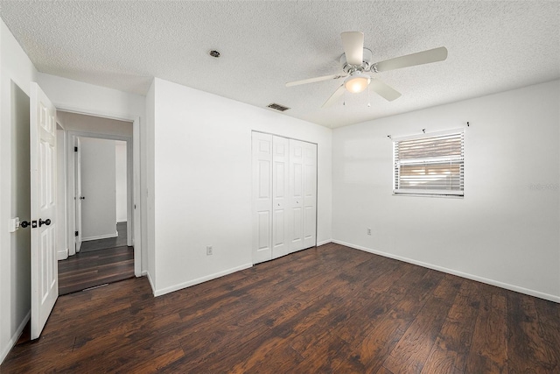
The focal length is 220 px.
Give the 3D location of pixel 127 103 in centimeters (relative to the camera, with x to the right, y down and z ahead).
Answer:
(-196, -107, 282)

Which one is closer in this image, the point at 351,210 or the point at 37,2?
the point at 37,2

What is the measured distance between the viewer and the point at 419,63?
1563mm

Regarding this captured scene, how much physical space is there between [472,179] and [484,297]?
1.45 meters

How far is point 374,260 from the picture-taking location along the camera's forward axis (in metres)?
3.63

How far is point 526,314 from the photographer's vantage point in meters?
2.18

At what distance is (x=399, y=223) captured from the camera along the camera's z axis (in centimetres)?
368

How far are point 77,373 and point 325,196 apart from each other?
3.99m

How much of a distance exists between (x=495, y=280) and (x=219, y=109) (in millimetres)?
4184

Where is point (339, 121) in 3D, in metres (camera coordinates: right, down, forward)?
(1.10, -1.22, 4.10)

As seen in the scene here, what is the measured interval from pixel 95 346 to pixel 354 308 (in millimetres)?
2265

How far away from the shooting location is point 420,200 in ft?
11.3

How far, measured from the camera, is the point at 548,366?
1562 mm

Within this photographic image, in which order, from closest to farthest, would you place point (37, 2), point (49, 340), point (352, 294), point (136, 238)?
point (37, 2) < point (49, 340) < point (352, 294) < point (136, 238)

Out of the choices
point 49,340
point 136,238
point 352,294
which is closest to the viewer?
point 49,340

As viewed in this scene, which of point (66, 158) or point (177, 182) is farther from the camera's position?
point (66, 158)

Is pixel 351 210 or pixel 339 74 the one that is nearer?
pixel 339 74

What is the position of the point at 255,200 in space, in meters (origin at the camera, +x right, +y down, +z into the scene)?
(-0.37, 0.20, 3.43)

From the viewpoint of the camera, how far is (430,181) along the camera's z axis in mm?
3379

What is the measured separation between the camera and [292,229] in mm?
3996

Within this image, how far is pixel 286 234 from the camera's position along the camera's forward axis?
3.89 metres

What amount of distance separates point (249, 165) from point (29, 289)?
8.48 feet

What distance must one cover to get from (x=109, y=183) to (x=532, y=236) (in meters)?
7.09
